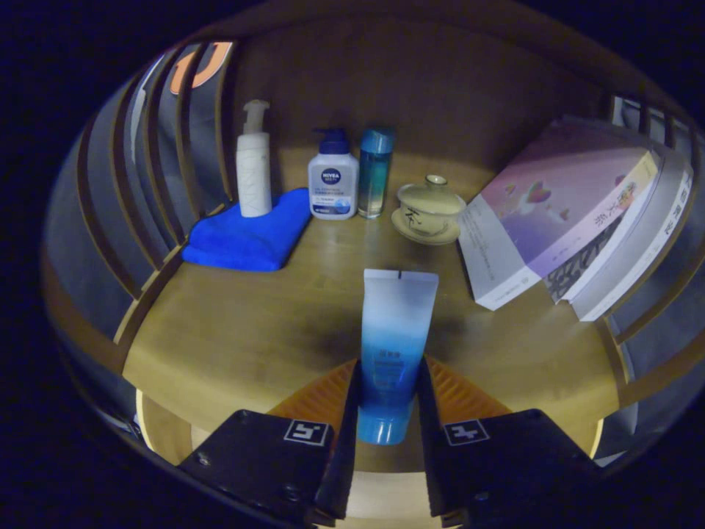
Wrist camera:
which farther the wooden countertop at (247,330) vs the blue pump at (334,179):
The blue pump.
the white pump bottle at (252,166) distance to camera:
25.8 cm.
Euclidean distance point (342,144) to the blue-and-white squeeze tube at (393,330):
23.9 cm.
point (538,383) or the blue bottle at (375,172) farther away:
The blue bottle at (375,172).
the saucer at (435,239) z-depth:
26.8 cm.
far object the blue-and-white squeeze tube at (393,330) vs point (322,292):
Point (322,292).
